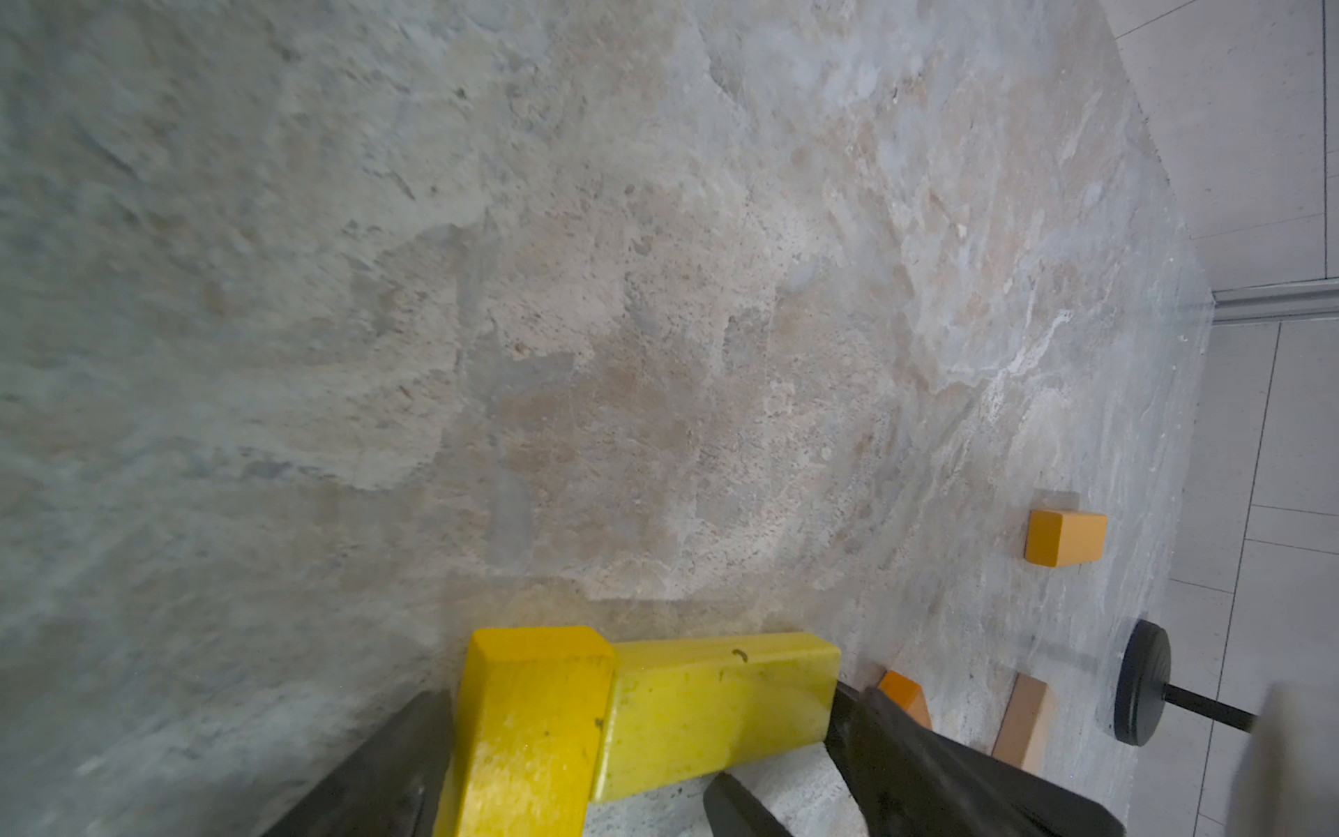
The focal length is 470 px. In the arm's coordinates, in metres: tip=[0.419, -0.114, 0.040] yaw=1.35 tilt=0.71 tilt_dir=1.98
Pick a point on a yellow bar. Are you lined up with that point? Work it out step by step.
Yellow bar: pixel (537, 678)
Spot straight below the gripper: (624, 680)
Offset right in the picture ≈ -0.020 m
Offset up in the picture ≈ 0.008 m
Picture right, in the arm's axes = (cos(yaw), sin(yaw)) = (cos(1.35), sin(1.35)) = (0.219, 0.976)
Picture up, in the arm's axes = (-sin(yaw), cos(yaw)) = (-0.976, 0.219)
Move = offset right * picture right + offset up * picture up = -0.020 * (0.219, 0.976) + 0.008 * (-0.976, 0.219) = (-0.012, -0.018) m
New position = tip + move = (0.419, -0.114) + (-0.012, -0.018) = (0.407, -0.132) m
Length of the move = sqrt((-0.012)^2 + (-0.018)^2) = 0.022 m
Lined up (within 0.02 m)? 0.022 >= 0.02, so no
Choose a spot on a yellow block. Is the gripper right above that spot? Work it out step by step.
Yellow block: pixel (713, 704)
Spot straight below the gripper: (624, 680)
Offset right in the picture ≈ 0.026 m
Offset up in the picture ≈ -0.015 m
Picture right, in the arm's axes = (cos(yaw), sin(yaw)) = (cos(1.35), sin(1.35)) = (0.219, 0.976)
Picture up, in the arm's axes = (-sin(yaw), cos(yaw)) = (-0.976, 0.219)
Move = offset right * picture right + offset up * picture up = 0.026 * (0.219, 0.976) + (-0.015) * (-0.976, 0.219) = (0.020, 0.022) m
New position = tip + move = (0.419, -0.114) + (0.020, 0.022) = (0.439, -0.092) m
Length of the move = sqrt(0.020^2 + 0.022^2) = 0.030 m
Lined up (within 0.02 m)? 0.030 >= 0.02, so no
